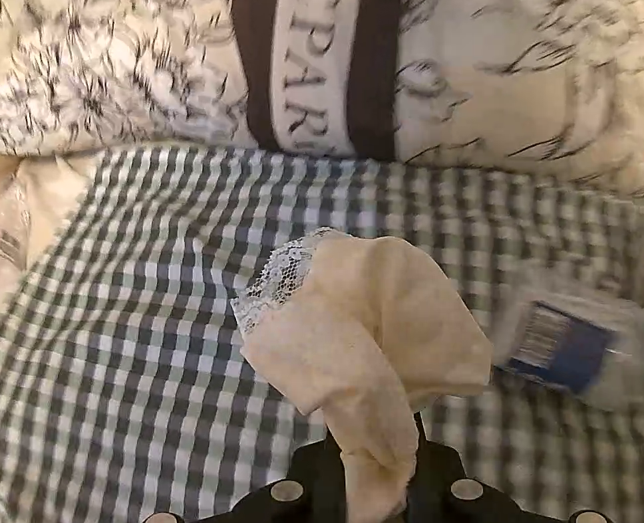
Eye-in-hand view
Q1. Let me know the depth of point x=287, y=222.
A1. 0.263 m from the camera.

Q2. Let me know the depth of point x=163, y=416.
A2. 0.207 m from the camera.

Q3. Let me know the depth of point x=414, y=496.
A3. 0.073 m from the camera.

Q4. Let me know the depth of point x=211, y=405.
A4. 0.209 m from the camera.

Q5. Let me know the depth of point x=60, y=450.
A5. 0.194 m from the camera.

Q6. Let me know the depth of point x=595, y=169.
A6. 0.243 m from the camera.

